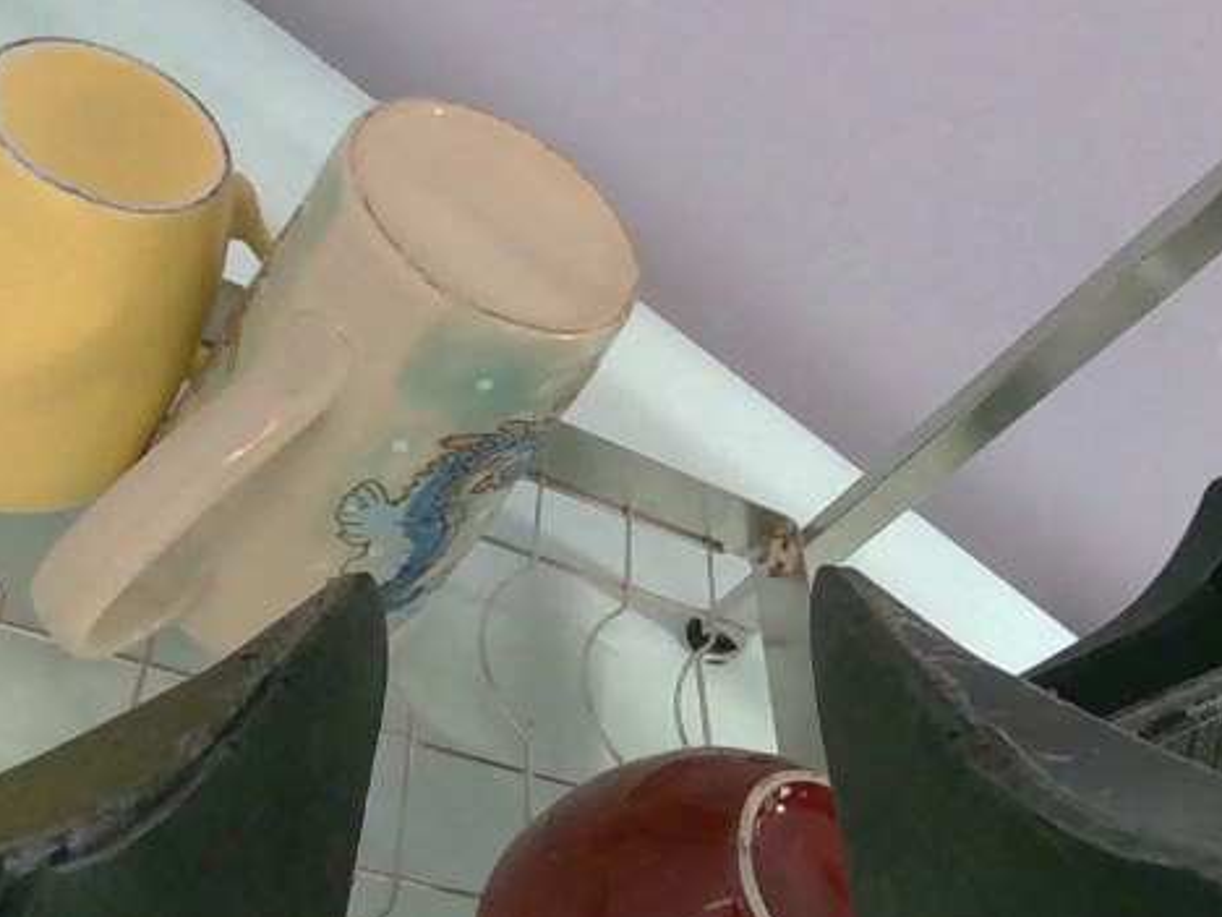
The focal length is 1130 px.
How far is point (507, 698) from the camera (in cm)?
40.6
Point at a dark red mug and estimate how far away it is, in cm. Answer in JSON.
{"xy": [664, 915], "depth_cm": 25.5}
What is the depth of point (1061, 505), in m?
0.68
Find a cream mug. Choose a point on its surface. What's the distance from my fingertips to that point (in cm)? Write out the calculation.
Where the fingertips would meet: at (592, 591), depth ≈ 14.9 cm
Cream mug: at (424, 327), depth ≈ 24.3 cm
Ahead = object depth − fingertip depth = 24.3 − 14.9 = 9.4 cm
Right of the fingertips ≈ -3.7 cm
Down from the fingertips ≈ -4.6 cm
Total distance = √(ahead² + right² + down²) = √(9.4² + (-3.7)² + (-4.6)²) = 11.1 cm
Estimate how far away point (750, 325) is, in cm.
67.0
